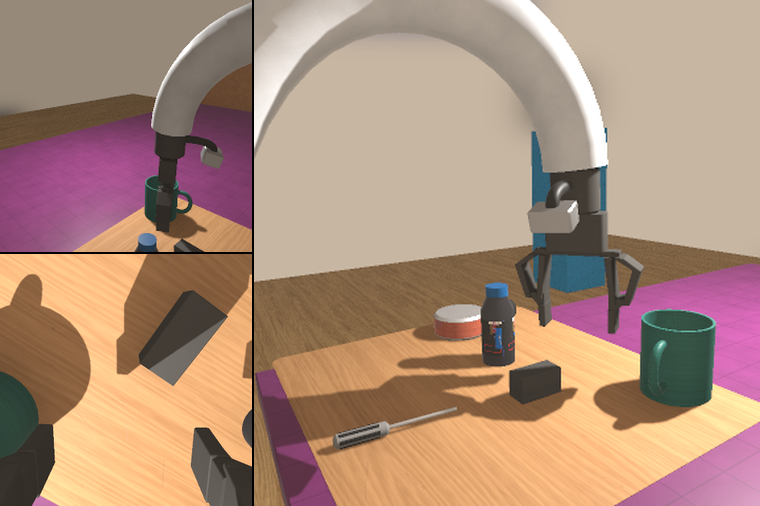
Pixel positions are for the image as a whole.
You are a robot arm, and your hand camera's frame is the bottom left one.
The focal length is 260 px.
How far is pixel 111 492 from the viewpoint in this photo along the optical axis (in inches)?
9.30

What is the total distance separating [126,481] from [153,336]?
0.132 metres

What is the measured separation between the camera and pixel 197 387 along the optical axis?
0.677ft

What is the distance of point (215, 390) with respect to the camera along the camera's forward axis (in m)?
0.207

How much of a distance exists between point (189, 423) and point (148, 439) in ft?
0.119

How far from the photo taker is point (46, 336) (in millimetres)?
197

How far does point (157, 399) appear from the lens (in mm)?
210

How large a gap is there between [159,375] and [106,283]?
0.076 meters

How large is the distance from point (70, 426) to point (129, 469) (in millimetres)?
65

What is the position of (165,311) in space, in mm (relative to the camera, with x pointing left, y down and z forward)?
(-28, -50, 190)

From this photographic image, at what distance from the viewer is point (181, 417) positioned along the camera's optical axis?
214mm

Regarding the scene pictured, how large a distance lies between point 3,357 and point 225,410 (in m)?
0.181

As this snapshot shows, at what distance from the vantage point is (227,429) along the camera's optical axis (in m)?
0.216

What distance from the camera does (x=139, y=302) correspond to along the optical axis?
0.619 ft

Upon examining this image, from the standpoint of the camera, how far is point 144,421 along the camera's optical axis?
0.215 metres

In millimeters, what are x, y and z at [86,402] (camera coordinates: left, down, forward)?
(32, 18, 211)

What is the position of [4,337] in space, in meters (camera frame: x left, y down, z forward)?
(0.093, -0.032, 0.198)
